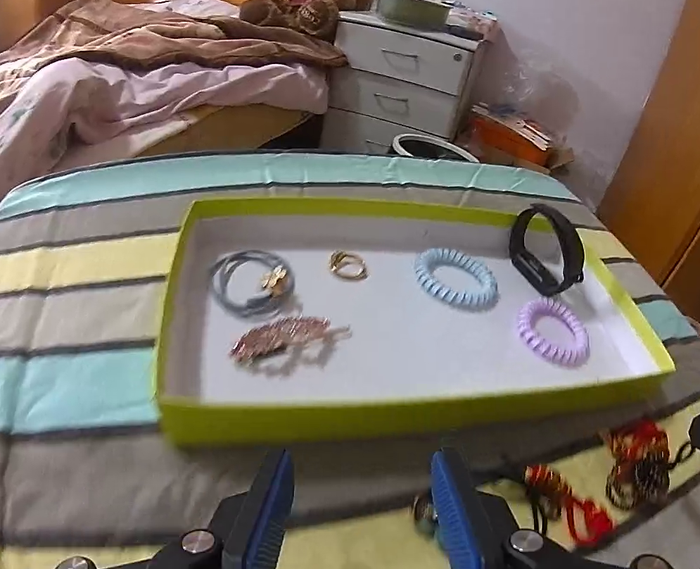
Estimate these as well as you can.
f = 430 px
[request] how far away is the surface at x=611, y=252 from the camera in this shot
Give it in cm.
[reply] 36.5
[request] Which is the more faraway one, the surface at x=186, y=367 or the surface at x=545, y=232?
[reply] surface at x=545, y=232
[request] Work out how far the surface at x=232, y=216 is from the camera's viewpoint. Give it in cm.
[reply] 26.6
[request] Is the surface at x=165, y=253 nearer to the camera than the surface at x=194, y=359, or the other way round?
[reply] surface at x=194, y=359
[request] Estimate the real-world distance between the surface at x=194, y=359 and the surface at x=165, y=253. Give it in cm.
[reply] 9.6
[request] Estimate how far from the lens the surface at x=2, y=236 is. Give it in cm.
[reply] 25.6
[request] Quick check: how far is the surface at x=186, y=367 from the surface at x=232, y=216? Give it in cm.
[reply] 11.0
